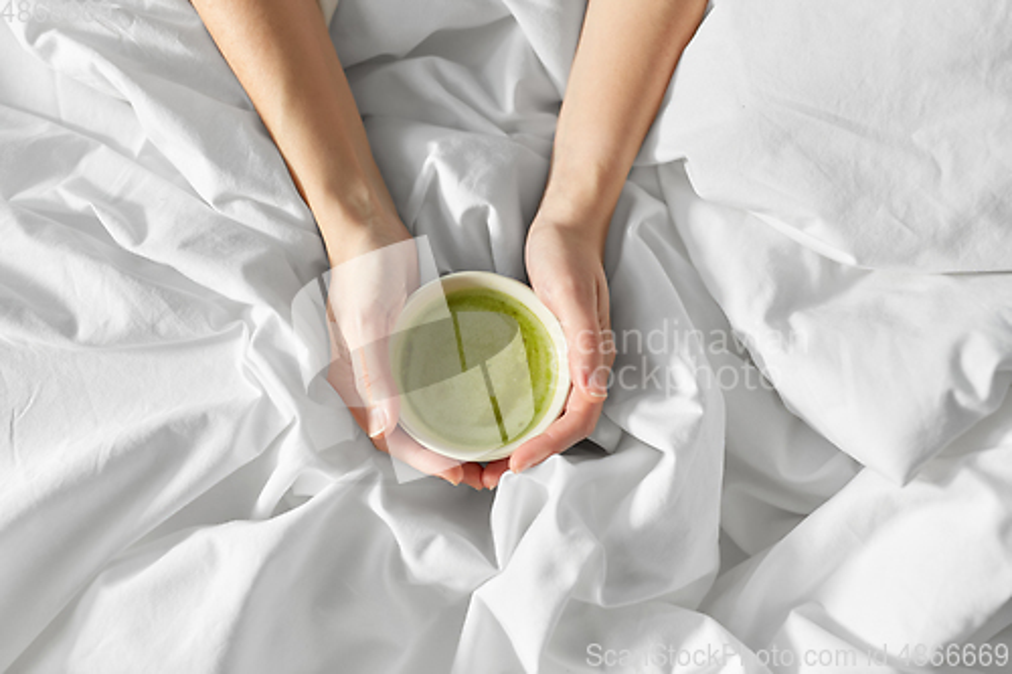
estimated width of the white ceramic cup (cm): 11.0
